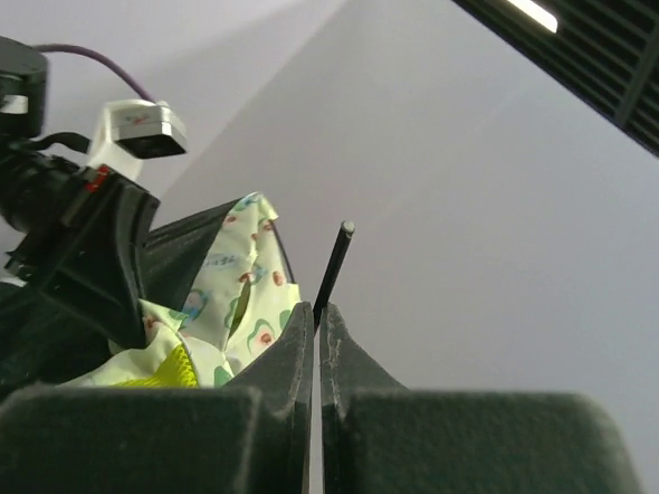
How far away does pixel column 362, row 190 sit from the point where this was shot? 80.2 cm.
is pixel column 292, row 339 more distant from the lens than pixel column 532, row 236 No.
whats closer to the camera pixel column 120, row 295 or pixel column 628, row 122 Pixel column 120, row 295.
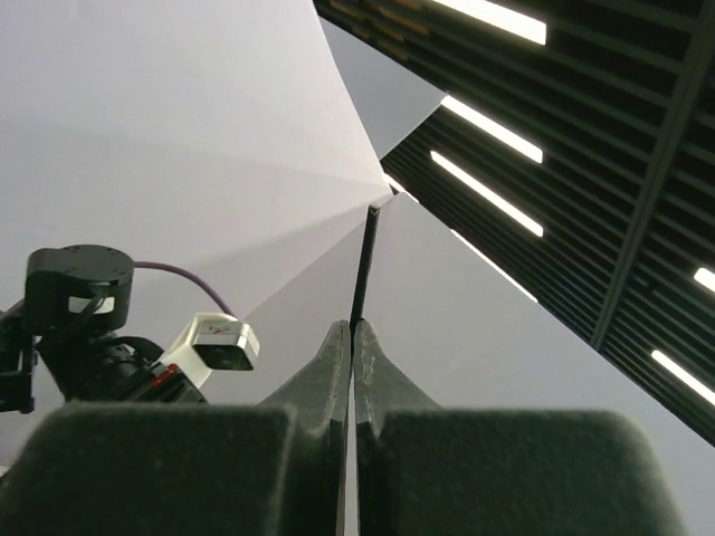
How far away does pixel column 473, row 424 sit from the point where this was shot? 3.3 cm.
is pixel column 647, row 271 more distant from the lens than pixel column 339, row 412 Yes.
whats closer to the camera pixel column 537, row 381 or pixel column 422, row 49 Pixel column 537, row 381.
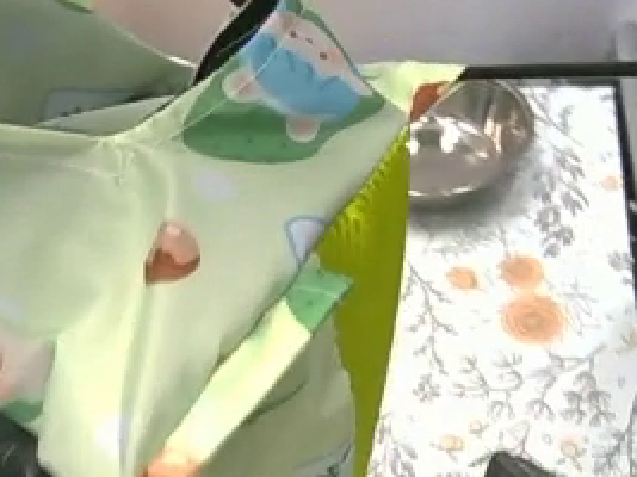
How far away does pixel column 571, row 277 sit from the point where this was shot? 63.3 cm.
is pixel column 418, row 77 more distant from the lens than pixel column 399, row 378 No.
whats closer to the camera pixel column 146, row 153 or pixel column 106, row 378 Pixel column 106, row 378.
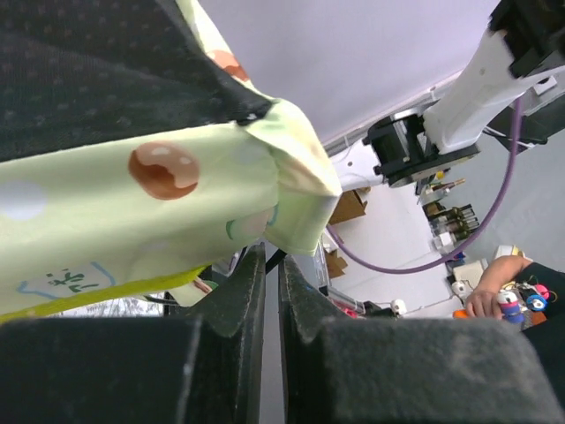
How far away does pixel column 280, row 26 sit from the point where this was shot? 59.9 cm.
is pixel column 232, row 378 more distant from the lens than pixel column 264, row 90 No.
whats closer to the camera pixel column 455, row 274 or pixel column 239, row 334 Pixel column 239, row 334.
